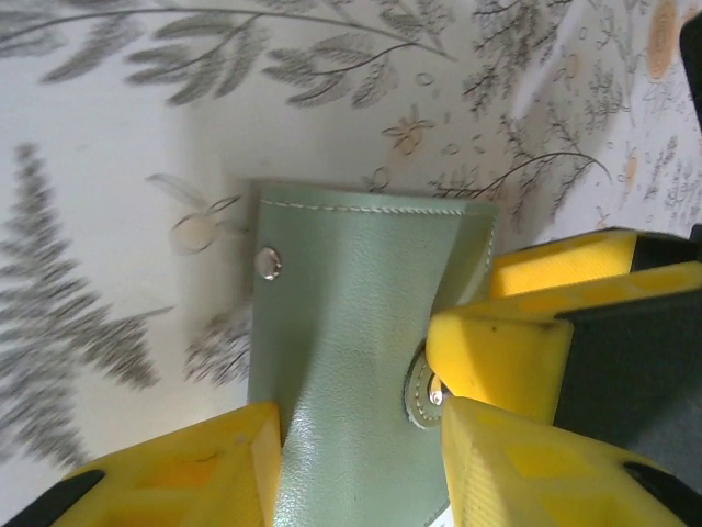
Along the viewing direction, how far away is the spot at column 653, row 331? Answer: The spot at column 653, row 331 appears at a camera distance of 7.8 cm.
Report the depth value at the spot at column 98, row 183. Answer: In camera coordinates, the spot at column 98, row 183 has a depth of 7.4 cm.
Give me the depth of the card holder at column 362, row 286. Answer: Looking through the camera, the card holder at column 362, row 286 is about 9.6 cm away.
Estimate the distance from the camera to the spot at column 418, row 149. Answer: The spot at column 418, row 149 sits 12.3 cm from the camera.
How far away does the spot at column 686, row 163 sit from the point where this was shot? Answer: The distance from the camera to the spot at column 686, row 163 is 29.4 cm.
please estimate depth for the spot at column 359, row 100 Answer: The camera is separated from the spot at column 359, row 100 by 10.6 cm.
